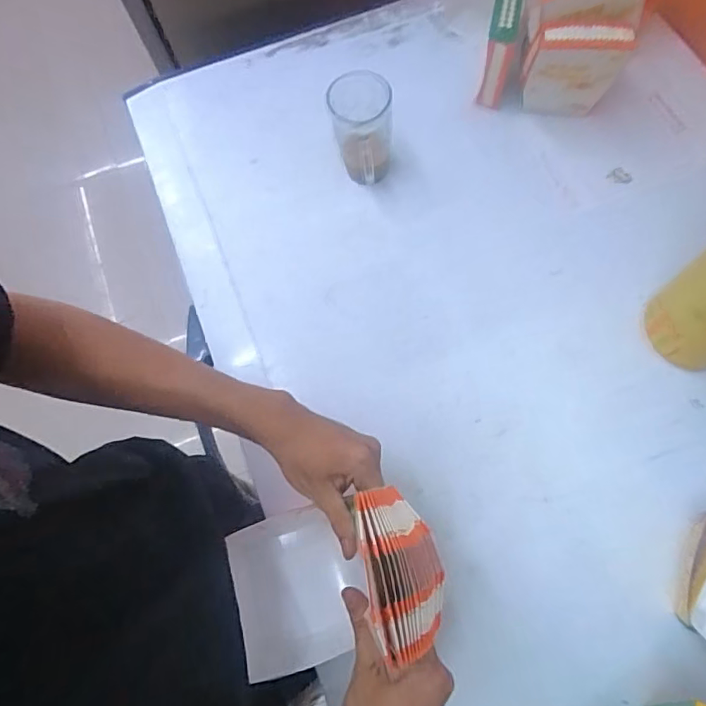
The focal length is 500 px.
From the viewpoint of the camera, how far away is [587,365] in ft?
1.92

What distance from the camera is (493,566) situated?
0.52 metres

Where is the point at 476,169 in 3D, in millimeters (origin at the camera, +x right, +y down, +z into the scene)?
(172, -254, 683)

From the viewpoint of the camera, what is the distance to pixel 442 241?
0.65m

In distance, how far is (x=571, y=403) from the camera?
571mm

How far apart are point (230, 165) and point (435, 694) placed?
662mm

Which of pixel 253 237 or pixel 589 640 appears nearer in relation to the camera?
pixel 589 640

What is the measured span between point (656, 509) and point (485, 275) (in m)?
0.33

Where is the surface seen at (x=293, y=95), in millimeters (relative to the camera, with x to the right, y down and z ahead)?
(-89, -391, 770)

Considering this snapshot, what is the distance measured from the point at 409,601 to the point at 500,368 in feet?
1.15

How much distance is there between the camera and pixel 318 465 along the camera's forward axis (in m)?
0.42

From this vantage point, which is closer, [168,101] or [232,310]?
[232,310]

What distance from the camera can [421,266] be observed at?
0.64 m

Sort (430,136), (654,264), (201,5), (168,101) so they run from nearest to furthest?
(654,264) → (430,136) → (168,101) → (201,5)

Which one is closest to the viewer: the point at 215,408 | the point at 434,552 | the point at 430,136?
the point at 434,552

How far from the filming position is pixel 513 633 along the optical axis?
0.51 m

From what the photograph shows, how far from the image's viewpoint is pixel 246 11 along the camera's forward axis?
4.072ft

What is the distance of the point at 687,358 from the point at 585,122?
36.4 centimetres

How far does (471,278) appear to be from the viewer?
2.077 ft

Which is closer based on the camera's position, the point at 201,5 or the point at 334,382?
the point at 334,382

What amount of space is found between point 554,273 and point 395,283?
0.21 metres

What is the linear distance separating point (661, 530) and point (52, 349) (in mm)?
607

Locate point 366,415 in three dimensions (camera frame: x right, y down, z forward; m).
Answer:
(0.016, 0.073, 0.588)
